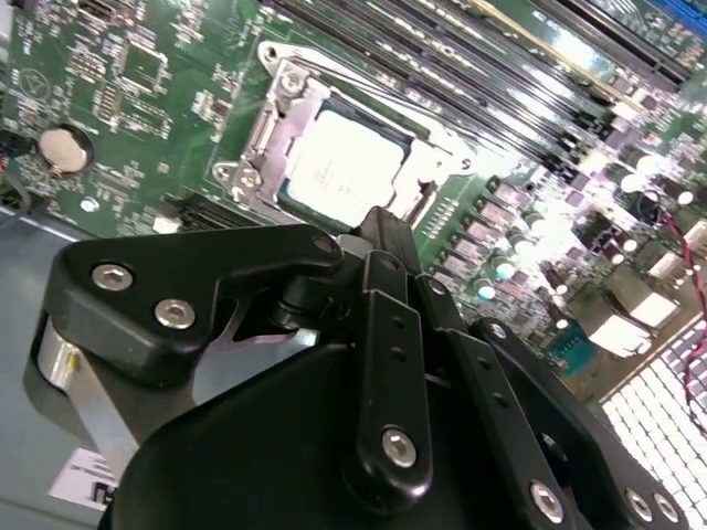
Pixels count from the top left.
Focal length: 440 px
Going straight from the cpu located at (x=337, y=166) to the point at (x=616, y=130) covers 11.2 centimeters.
The cpu located at (x=337, y=166) sits 18.9 centimeters from the camera.
The vector from the point at (x=260, y=184) to the point at (x=579, y=422) has a length of 15.4 centimeters.
The camera sees the point at (x=616, y=130) at a depth of 16.9 centimeters.
Of the point at (x=628, y=141) and the point at (x=579, y=422), nearest the camera position is the point at (x=579, y=422).
A straight line from the point at (x=533, y=496) to the point at (x=76, y=399) would be 7.6 centimeters long.
